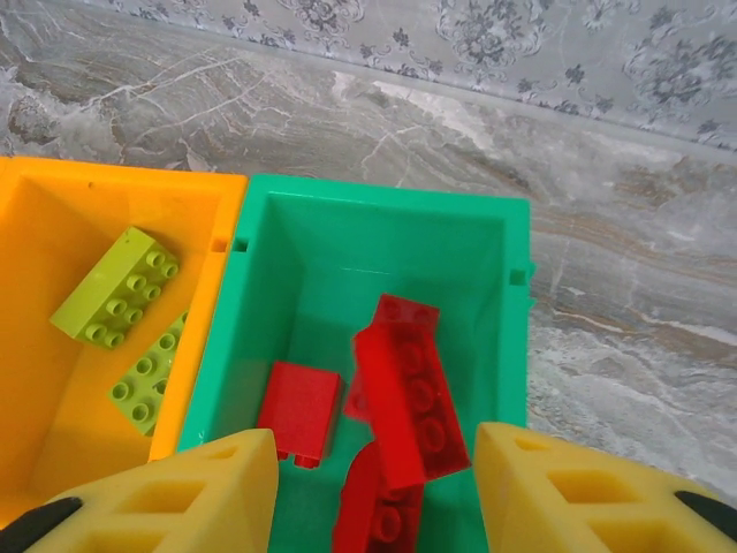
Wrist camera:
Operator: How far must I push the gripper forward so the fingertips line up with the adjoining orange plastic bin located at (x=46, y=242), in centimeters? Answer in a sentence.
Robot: The gripper's remaining advance to be level with the adjoining orange plastic bin located at (x=46, y=242) is 14.3 cm.
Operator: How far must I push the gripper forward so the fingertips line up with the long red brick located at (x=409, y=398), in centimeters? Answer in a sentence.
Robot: The gripper's remaining advance to be level with the long red brick located at (x=409, y=398) is 7.7 cm.
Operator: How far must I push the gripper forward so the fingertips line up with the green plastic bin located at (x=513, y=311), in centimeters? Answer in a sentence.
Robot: The gripper's remaining advance to be level with the green plastic bin located at (x=513, y=311) is 7.7 cm.
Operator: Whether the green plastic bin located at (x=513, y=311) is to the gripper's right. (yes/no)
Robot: Yes.
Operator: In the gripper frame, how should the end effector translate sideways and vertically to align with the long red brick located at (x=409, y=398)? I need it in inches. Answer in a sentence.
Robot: The sideways and vertical offset from the gripper's axis to the long red brick located at (x=409, y=398) is 0.6 in right and 2.0 in down.
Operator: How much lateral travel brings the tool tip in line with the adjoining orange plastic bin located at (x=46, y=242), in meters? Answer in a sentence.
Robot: The horizontal offset in the image from the tool tip to the adjoining orange plastic bin located at (x=46, y=242) is 0.165 m left.
